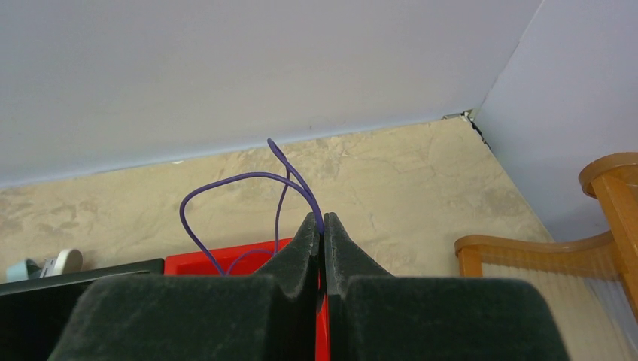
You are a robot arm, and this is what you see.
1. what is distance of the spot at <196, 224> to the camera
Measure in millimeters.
357
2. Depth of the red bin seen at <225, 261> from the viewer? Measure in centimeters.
25.5
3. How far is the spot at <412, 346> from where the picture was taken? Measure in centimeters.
3.0
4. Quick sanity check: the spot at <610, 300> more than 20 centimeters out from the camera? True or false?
True
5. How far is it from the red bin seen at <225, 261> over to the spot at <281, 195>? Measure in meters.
0.141
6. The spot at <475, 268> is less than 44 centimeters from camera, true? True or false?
True
